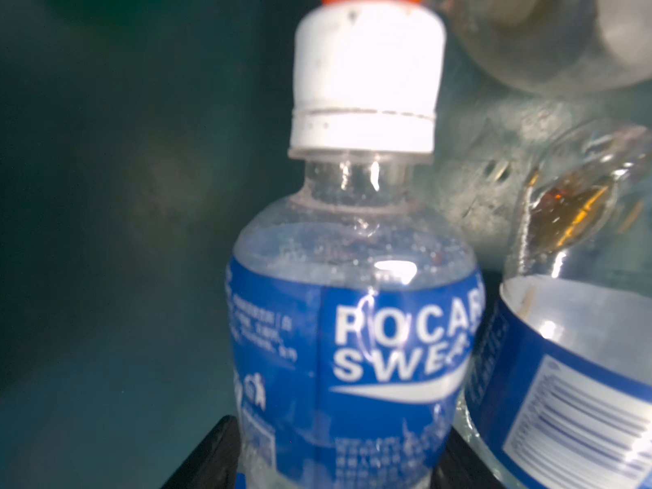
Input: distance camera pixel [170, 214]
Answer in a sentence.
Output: From where the picture was taken, pixel [170, 214] is about 4.1 inches away.
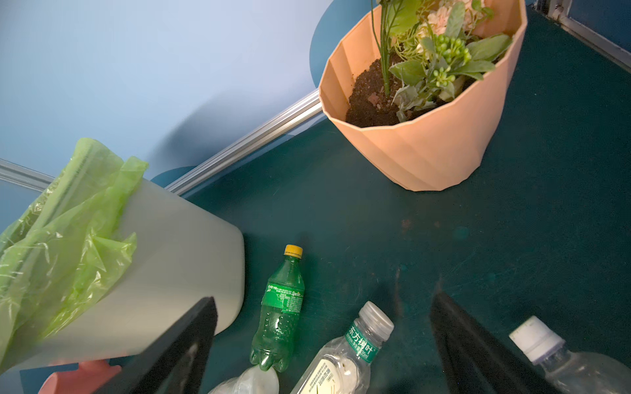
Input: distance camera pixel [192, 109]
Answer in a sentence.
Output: From where the picture was taken, pixel [192, 109] is about 19.4 inches away.
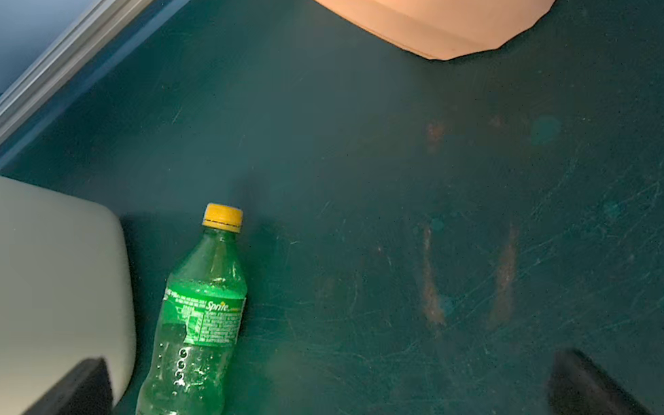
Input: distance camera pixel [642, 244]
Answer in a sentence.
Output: From where the picture was taken, pixel [642, 244] is about 9.7 inches away.
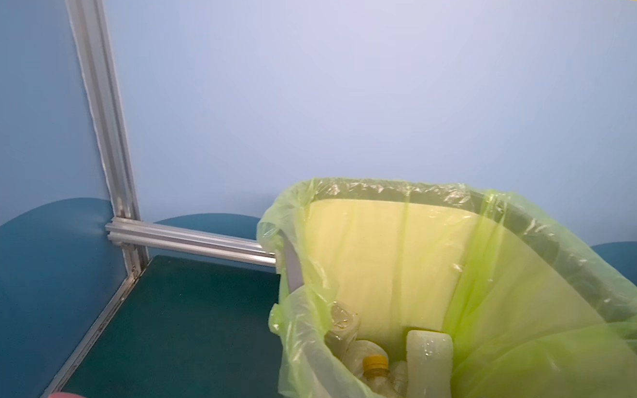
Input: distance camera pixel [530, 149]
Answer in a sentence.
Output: From where the picture was taken, pixel [530, 149] is about 19.8 inches away.
